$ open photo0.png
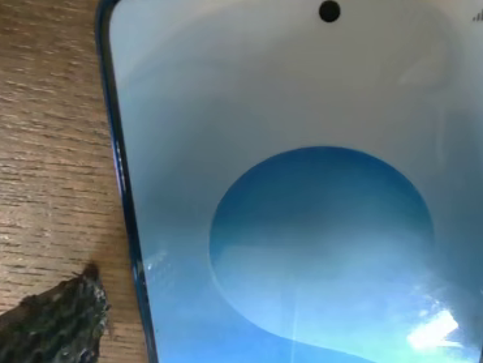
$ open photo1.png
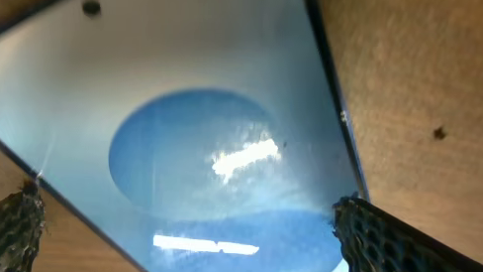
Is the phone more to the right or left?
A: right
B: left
B
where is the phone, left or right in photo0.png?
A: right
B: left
A
